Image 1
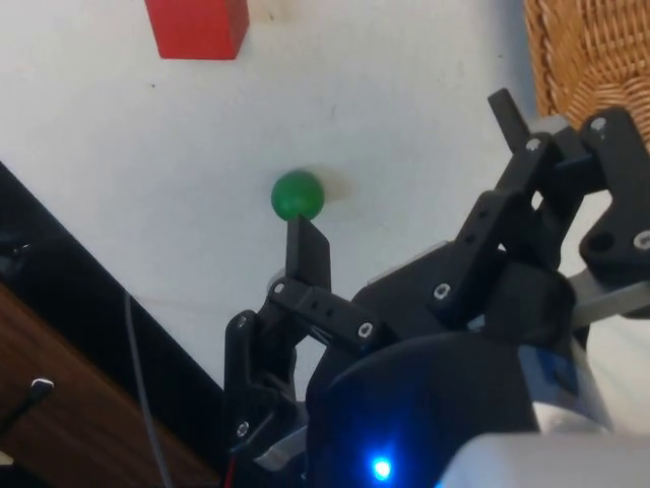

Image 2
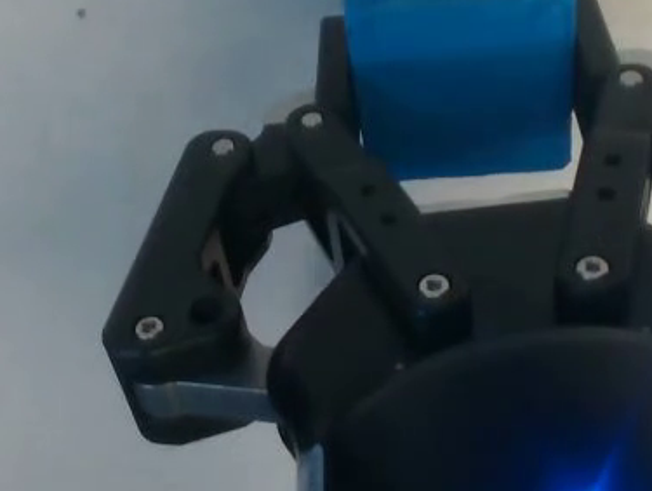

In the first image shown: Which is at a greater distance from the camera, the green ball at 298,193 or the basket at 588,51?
The green ball, by depth.
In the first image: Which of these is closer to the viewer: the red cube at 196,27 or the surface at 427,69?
The red cube at 196,27.
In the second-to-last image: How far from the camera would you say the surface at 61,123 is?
Looks like 0.513 meters.
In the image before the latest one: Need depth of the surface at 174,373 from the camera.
Somewhere near 0.833 meters.
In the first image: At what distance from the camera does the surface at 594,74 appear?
Somewhere near 0.407 meters.
